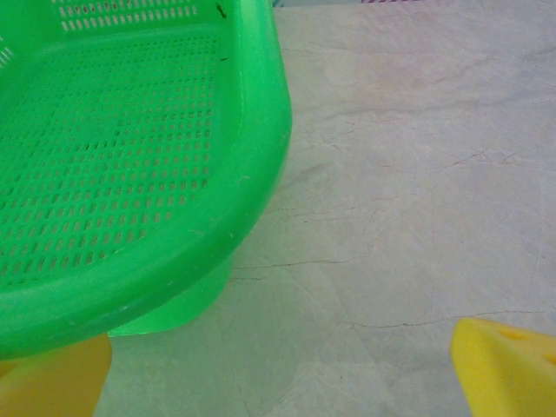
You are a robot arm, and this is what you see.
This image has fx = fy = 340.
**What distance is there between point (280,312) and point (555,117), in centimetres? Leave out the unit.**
22.7

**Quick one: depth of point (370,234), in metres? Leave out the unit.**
0.184

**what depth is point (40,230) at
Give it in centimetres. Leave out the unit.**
19.8

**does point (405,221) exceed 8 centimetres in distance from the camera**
Yes.

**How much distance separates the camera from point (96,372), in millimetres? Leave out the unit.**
89

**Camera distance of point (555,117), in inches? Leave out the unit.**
9.0

